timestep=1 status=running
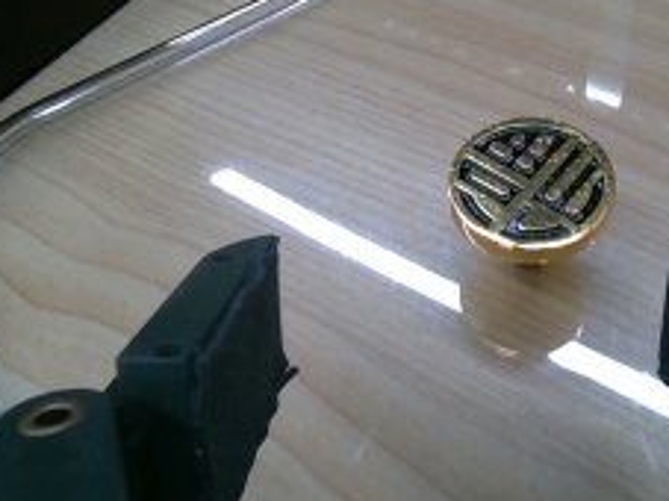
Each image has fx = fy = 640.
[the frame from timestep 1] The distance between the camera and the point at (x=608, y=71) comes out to seventeen centimetres.
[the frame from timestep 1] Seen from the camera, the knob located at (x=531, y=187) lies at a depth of twelve centimetres.
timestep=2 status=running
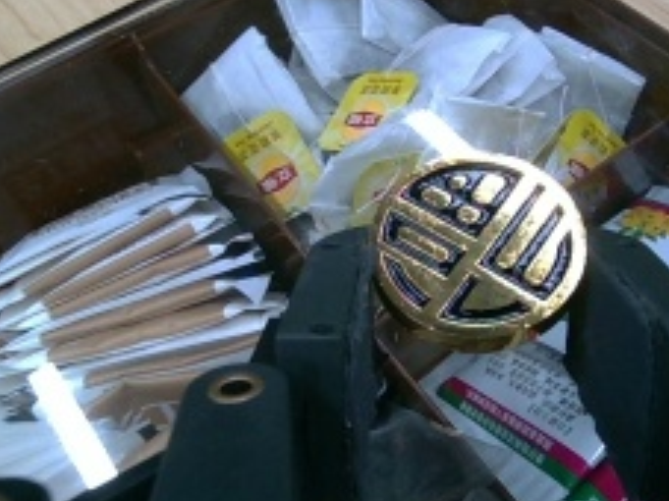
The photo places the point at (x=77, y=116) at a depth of twenty-two centimetres.
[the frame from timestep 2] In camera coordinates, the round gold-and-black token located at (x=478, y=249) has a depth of eight centimetres.
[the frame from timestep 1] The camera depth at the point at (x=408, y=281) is fifteen centimetres.
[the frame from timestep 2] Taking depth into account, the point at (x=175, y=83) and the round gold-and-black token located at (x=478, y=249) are seventeen centimetres apart.
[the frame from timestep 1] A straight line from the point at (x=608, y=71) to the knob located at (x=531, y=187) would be seven centimetres long.
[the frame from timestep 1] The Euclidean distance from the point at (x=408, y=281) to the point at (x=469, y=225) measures three centimetres.
